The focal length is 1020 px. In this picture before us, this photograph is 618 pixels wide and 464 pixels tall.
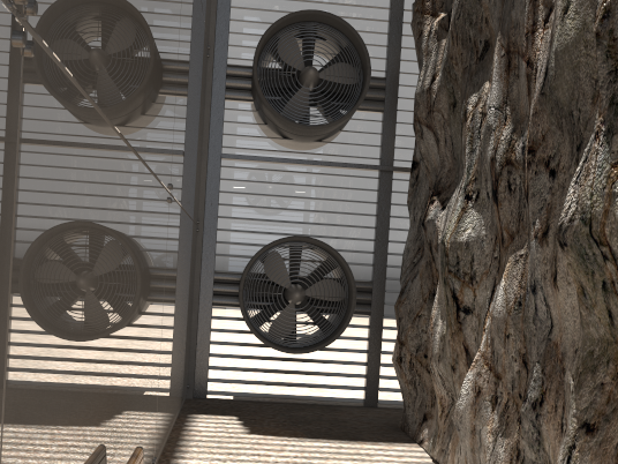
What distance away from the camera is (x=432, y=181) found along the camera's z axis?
12938 millimetres

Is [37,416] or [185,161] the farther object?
[185,161]

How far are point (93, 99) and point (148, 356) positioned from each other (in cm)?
368

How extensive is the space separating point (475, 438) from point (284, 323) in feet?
19.5

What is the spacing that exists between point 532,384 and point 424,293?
475cm

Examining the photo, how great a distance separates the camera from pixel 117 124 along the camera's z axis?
16.8ft

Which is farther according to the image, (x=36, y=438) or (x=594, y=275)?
(x=594, y=275)

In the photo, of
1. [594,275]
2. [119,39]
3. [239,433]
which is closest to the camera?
[119,39]

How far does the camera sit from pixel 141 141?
20.8 feet

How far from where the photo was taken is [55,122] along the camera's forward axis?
11.5ft

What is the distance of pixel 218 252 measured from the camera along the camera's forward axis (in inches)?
602

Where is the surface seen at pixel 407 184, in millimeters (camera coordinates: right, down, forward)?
(1494, -718, 15529)

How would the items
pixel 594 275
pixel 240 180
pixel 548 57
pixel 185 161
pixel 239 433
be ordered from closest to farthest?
pixel 594 275 → pixel 548 57 → pixel 185 161 → pixel 239 433 → pixel 240 180

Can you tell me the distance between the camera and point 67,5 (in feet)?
11.9

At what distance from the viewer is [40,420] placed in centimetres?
349

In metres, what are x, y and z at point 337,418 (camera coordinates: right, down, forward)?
(0.38, 2.53, 13.75)

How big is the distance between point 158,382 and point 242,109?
23.7 ft

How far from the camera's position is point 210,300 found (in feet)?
49.6

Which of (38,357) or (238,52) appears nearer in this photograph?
(38,357)

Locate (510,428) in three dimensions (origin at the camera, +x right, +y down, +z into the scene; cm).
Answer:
(162, 158, 810)

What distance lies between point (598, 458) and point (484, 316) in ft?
10.8

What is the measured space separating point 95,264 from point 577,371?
3.38 meters

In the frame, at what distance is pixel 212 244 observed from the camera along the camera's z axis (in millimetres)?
15160
